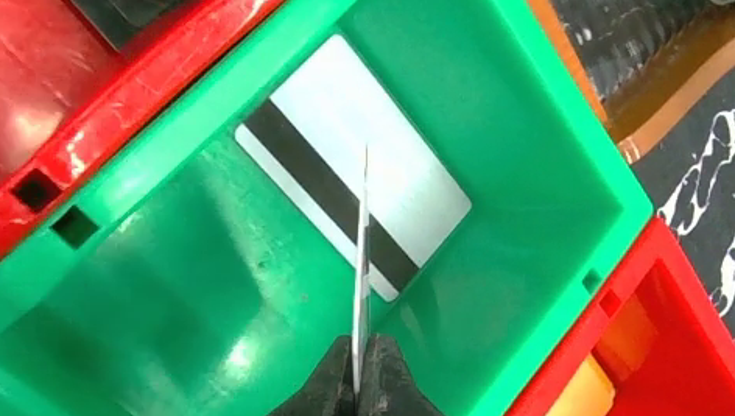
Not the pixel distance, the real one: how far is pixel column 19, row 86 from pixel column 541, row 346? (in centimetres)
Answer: I get 16.8 cm.
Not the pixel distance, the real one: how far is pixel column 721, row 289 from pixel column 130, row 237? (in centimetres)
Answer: I get 29.6 cm.
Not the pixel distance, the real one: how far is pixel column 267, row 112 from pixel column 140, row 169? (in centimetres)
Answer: I get 9.2 cm.
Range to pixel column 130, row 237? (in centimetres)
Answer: Looks like 21.3 cm.
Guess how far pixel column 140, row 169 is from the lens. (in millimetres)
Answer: Somewhere near 143 mm.
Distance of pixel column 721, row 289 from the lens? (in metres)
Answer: 0.347 m, roughly.
